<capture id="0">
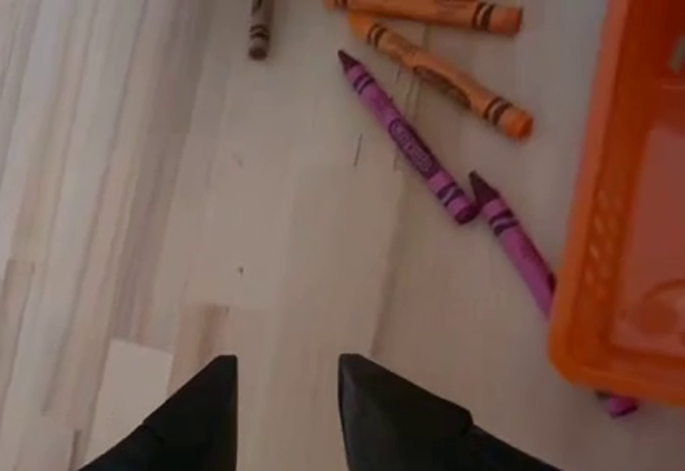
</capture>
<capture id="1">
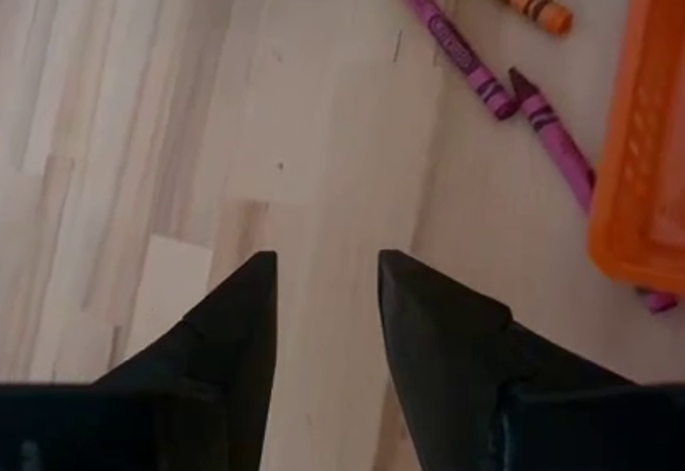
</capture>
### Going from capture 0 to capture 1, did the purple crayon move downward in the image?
no

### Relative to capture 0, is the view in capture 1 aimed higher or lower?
lower

